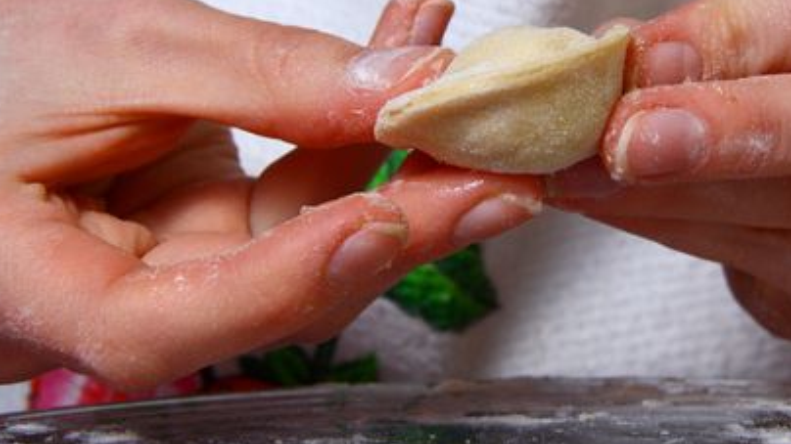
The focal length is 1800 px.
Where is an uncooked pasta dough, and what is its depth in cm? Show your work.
Pixel: (513, 102)
Endpoints: (376, 137), (621, 71)
Apparent span = sqrt((621 - 376)^2 + (137 - 71)^2) = 254 px
Physical span: about 4.4 cm
Distance from the camera = focal length * physical span / apparent span = 1800 * 4.4 / 254 = 31.2 cm
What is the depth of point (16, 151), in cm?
32.0
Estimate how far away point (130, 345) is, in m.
0.301
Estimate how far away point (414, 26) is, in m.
0.343
